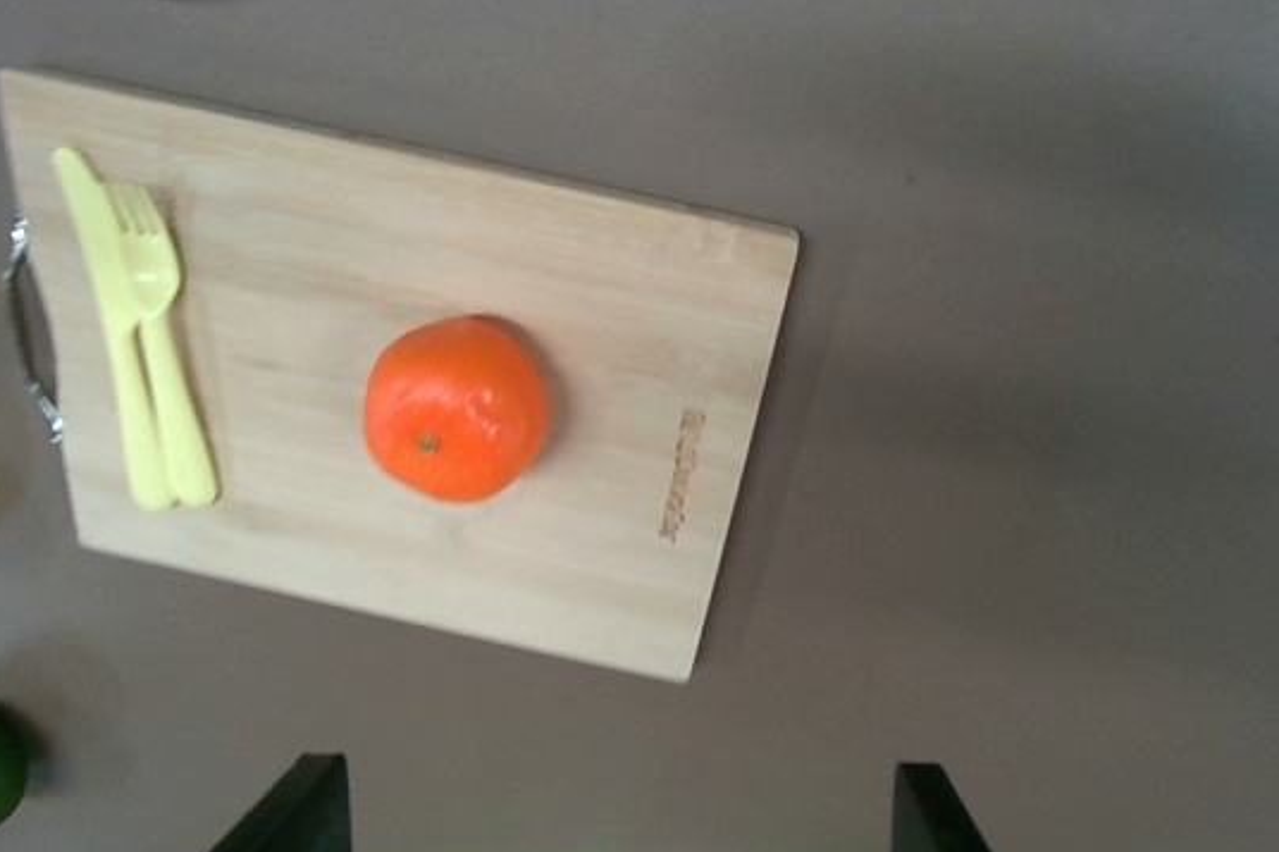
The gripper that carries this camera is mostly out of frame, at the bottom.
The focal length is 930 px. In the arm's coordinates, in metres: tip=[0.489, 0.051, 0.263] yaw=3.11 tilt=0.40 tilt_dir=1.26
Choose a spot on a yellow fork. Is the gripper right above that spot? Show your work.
Yellow fork: at (153, 263)
Where the gripper would land: (721, 339)
Offset right in the image ≈ -0.244 m
Offset up in the image ≈ 0.032 m
Image right, in the arm's axes = (cos(yaw), sin(yaw)) = (cos(3.11), sin(3.11)) = (-1.000, 0.032)
Image up, in the arm's axes = (-sin(yaw), cos(yaw)) = (-0.032, -1.000)
Move = offset right × image right + offset up × image up = -0.244 × (-1.000, 0.032) + 0.032 × (-0.032, -1.000) = (0.243, -0.040) m
Target = tip + move = (0.489, 0.051) + (0.243, -0.040) = (0.732, 0.011) m
Length of the move = √(0.243² + (-0.040)²) = 0.246 m
Lined up (within 0.02 m)? 0.246 ≥ 0.02, so no
